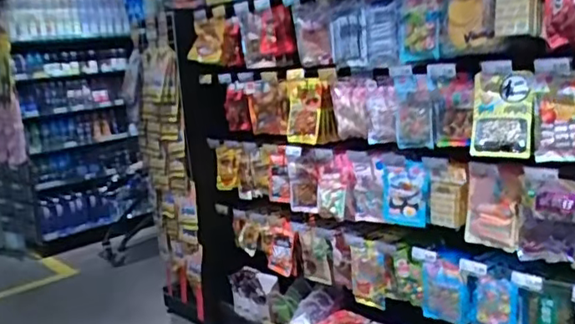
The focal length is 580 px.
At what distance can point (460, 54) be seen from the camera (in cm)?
177.7

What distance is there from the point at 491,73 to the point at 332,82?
72.3 centimetres

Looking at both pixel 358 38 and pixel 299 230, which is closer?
pixel 358 38

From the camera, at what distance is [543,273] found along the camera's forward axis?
5.648 ft

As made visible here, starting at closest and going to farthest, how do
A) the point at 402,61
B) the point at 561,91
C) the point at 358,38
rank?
the point at 561,91
the point at 402,61
the point at 358,38

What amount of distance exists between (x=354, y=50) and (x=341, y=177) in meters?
0.496

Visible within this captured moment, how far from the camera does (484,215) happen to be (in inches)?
73.85

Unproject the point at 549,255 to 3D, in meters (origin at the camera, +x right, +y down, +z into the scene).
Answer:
(0.774, 0.278, 1.715)

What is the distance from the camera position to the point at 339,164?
2.303 m

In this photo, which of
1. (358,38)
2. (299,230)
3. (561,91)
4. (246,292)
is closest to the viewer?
(561,91)

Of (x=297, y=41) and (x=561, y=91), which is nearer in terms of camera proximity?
(x=561, y=91)

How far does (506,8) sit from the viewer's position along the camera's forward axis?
1.611 metres

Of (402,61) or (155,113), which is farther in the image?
(155,113)

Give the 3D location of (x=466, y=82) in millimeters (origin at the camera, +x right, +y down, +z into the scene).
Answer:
(562, -250, 1819)

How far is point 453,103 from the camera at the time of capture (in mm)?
1875

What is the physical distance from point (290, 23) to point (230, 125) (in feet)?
2.008

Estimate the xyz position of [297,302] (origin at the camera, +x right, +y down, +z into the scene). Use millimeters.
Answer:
(49, 664, 2736)

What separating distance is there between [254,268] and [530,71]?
5.512ft

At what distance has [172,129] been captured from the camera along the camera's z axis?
2.796 m

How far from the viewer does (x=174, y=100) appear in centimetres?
275.6

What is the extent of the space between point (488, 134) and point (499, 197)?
8.62 inches

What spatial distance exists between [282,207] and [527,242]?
45.84 inches

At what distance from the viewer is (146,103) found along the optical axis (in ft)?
8.866
